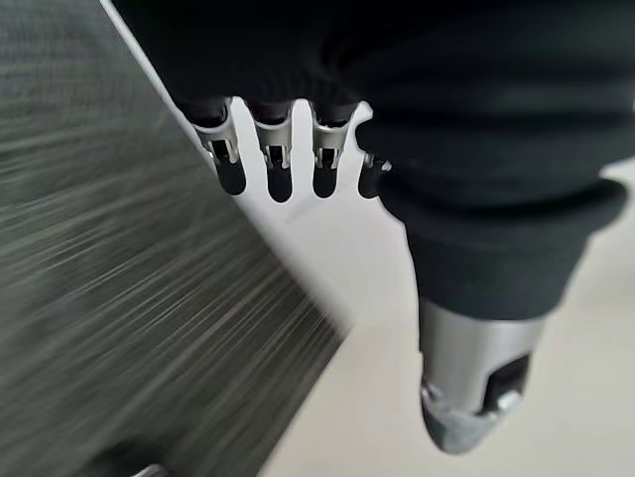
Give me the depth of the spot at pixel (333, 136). Estimated at 16.3 cm.
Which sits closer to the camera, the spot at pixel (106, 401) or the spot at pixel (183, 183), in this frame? I'd say the spot at pixel (106, 401).
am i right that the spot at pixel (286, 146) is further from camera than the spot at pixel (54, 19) No
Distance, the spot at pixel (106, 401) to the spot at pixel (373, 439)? It's about 44.1 cm.
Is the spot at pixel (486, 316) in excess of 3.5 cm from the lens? Yes
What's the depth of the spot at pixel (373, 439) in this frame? About 53.0 cm from the camera.
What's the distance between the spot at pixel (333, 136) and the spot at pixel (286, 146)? Roughly 3.6 cm.
